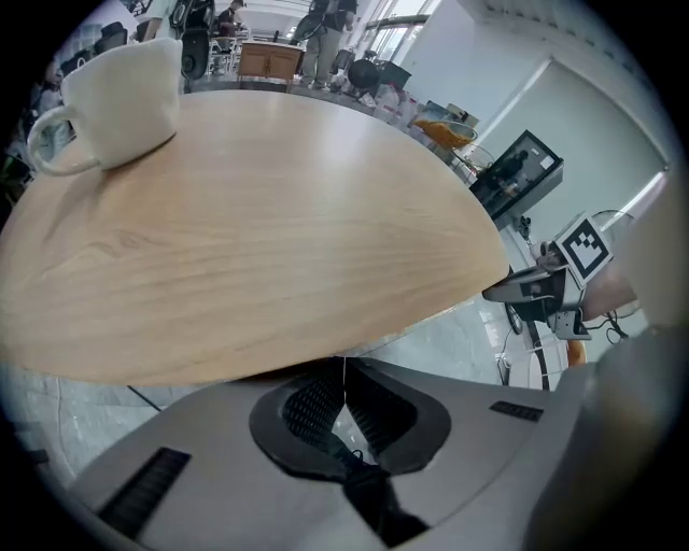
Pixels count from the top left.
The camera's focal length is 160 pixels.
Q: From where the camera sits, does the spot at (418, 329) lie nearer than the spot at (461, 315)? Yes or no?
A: Yes.
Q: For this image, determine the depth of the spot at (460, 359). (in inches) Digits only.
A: 26.3
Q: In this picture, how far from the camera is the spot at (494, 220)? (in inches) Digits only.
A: 40.9
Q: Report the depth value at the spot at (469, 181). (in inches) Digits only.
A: 64.8
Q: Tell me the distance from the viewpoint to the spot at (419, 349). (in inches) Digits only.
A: 24.1
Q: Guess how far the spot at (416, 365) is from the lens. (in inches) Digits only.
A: 22.6
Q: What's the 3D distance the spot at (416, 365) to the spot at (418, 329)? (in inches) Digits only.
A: 6.0
